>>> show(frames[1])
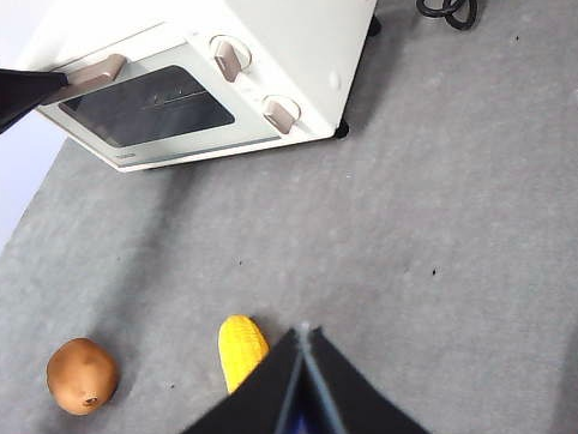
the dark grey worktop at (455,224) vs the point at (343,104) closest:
dark grey worktop at (455,224)
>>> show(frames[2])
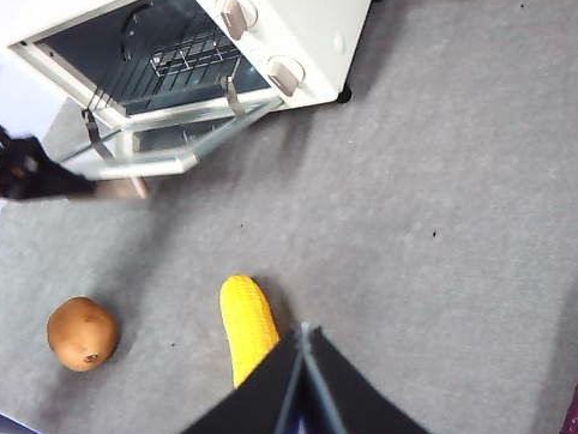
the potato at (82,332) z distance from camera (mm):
545
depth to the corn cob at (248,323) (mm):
448
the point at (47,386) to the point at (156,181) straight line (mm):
269
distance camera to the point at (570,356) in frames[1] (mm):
334
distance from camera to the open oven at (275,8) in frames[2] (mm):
457
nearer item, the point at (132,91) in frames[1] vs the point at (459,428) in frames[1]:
point at (459,428) in frames[1]
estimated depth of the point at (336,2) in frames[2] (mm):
528
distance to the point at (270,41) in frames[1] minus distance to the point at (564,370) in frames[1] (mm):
126
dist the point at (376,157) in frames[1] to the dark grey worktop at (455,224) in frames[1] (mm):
120
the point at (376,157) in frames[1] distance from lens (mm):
521
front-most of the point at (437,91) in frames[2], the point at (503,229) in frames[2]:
point at (503,229) in frames[2]
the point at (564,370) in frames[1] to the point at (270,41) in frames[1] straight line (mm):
332
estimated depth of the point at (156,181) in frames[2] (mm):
695
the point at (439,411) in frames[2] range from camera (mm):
359
